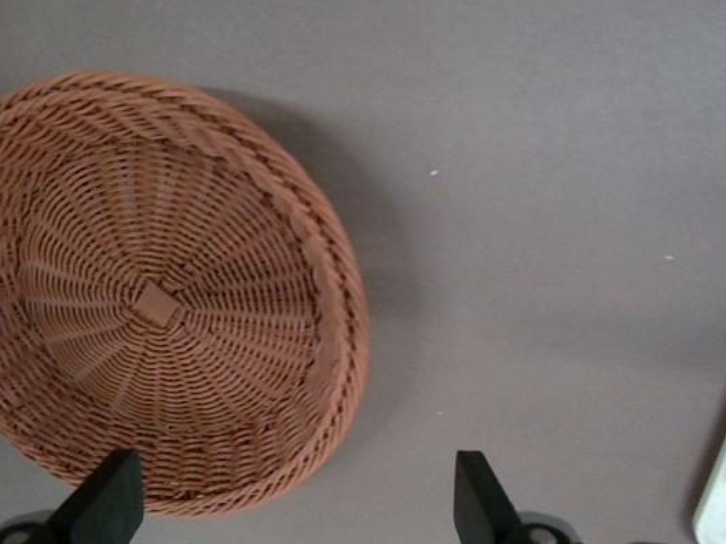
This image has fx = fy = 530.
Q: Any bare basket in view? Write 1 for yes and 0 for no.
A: 1
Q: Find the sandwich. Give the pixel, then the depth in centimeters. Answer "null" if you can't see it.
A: null
